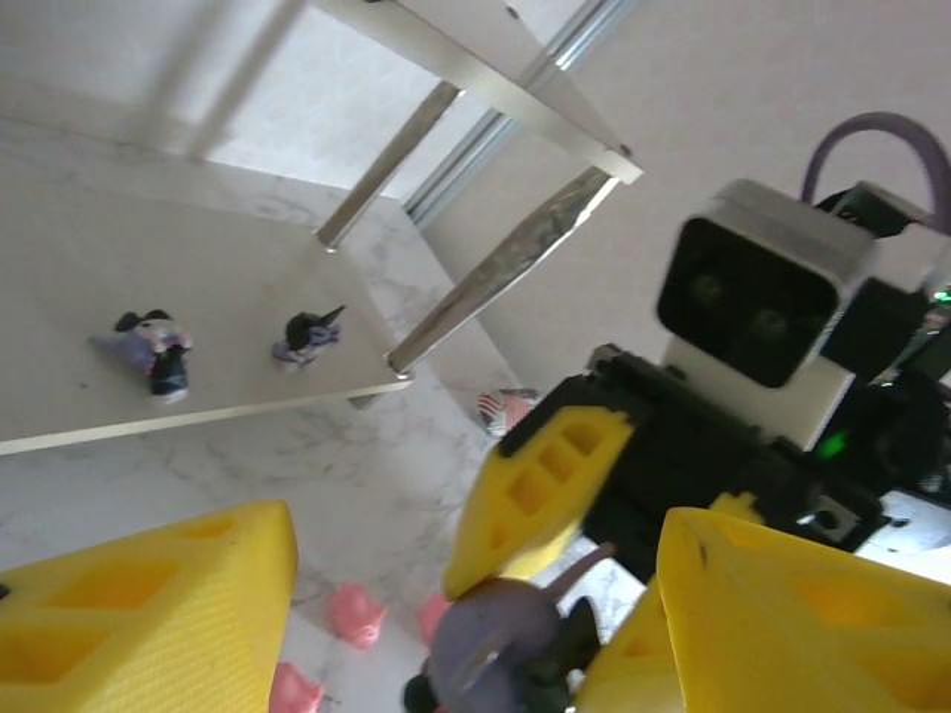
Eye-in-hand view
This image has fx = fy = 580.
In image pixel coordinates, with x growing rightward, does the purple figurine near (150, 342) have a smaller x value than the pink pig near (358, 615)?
yes

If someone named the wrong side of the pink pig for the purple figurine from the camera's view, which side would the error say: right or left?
right

